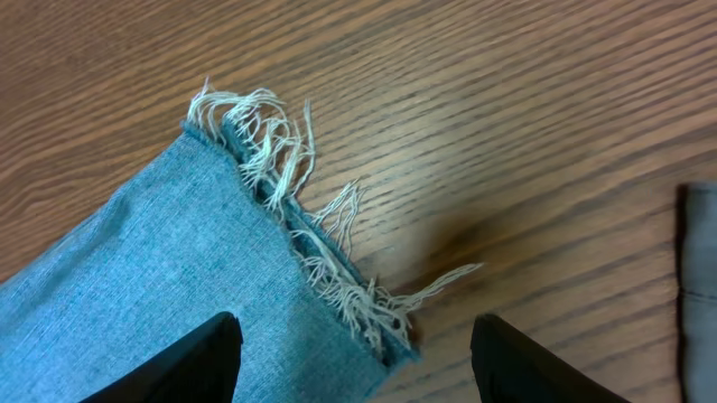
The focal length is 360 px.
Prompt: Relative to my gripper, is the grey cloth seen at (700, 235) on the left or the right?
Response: Pretty sure it's right.

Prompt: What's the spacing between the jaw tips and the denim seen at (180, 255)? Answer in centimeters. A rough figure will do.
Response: Something like 10 cm.

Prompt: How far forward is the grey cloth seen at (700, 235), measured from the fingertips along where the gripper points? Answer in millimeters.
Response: Roughly 32 mm.

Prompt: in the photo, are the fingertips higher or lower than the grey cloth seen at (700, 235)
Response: In the photo, the fingertips appear lower than the grey cloth seen at (700, 235).

